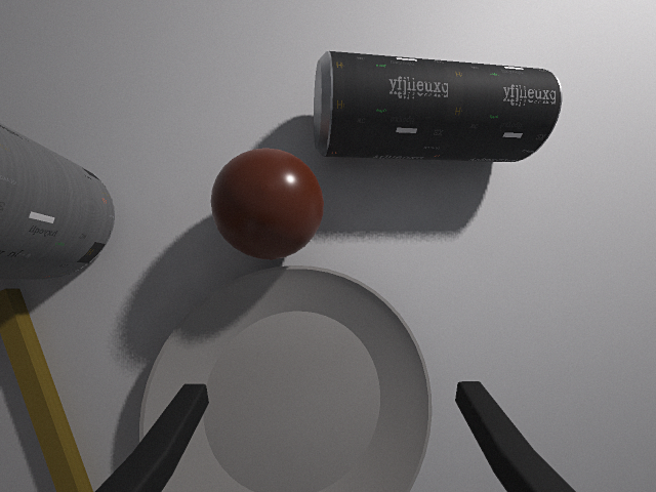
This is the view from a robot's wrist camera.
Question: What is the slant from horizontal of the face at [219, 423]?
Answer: about 0°

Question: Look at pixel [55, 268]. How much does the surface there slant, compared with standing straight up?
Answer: about 0°

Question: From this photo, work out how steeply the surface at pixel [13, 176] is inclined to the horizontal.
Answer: about 90°

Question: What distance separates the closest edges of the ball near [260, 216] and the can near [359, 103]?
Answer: about 0.6 inches

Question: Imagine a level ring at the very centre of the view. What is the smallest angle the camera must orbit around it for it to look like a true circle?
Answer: about 10°

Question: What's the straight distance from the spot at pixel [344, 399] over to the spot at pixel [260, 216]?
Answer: about 4.6 inches

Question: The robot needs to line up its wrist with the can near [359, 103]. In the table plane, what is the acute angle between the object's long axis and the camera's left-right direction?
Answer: about 2°

